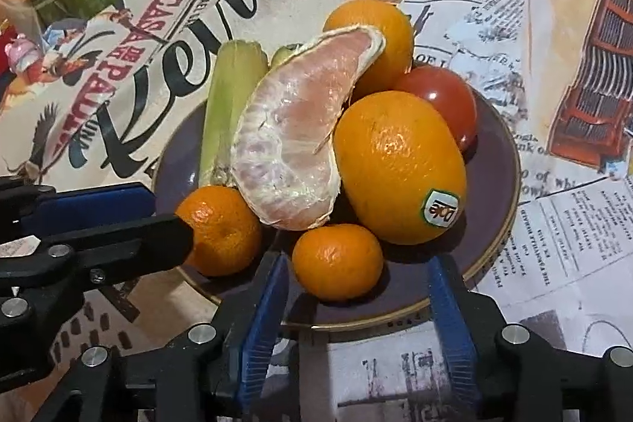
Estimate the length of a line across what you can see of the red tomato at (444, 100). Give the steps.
Actual span ≈ 4.7 cm
Endpoints: (408, 70), (478, 129)
Span in the image = √((478 - 408)² + (129 - 70)²) = 92 px
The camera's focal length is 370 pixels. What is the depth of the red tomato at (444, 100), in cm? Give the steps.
Depth = focal length × actual span / span in the image = 370 × 4.7 / 92 = 18.9 cm
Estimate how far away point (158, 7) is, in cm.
36.1
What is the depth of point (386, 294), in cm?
14.1
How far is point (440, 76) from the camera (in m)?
0.180
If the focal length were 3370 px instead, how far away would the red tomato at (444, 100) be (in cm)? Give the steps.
Depth = focal length × actual span / span in the image = 3370 × 4.7 / 92 = 172.2 cm
